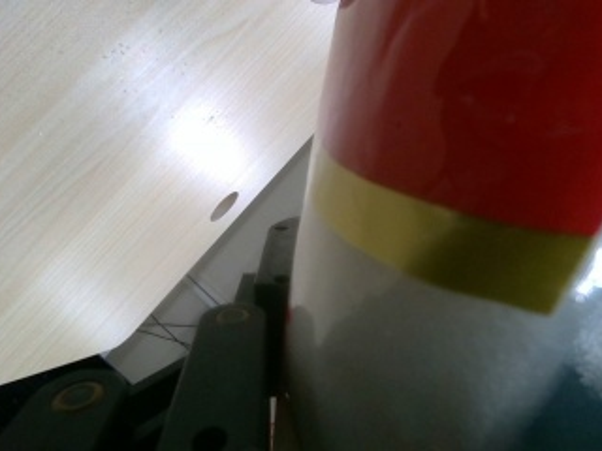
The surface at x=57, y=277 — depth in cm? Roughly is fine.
37 cm

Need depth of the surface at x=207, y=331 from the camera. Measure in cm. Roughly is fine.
8 cm

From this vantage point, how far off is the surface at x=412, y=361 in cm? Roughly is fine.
6 cm

